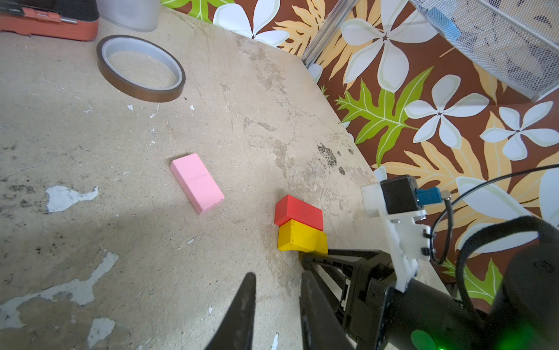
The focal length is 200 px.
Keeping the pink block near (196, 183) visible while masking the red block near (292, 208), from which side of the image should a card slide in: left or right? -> right
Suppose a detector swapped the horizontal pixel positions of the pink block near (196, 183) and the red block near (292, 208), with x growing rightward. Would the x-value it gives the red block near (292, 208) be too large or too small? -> too small
